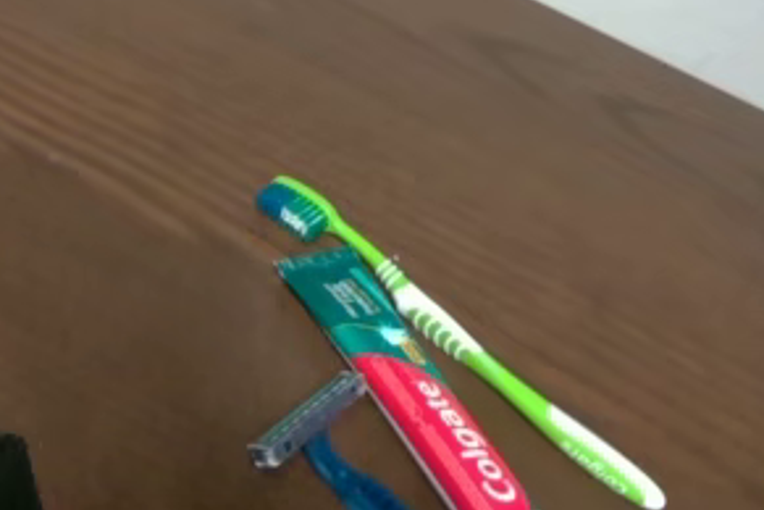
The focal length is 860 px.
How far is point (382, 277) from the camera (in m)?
0.322
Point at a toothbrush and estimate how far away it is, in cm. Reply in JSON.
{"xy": [295, 206], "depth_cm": 33.1}
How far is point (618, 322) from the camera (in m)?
0.367
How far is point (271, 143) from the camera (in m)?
0.372
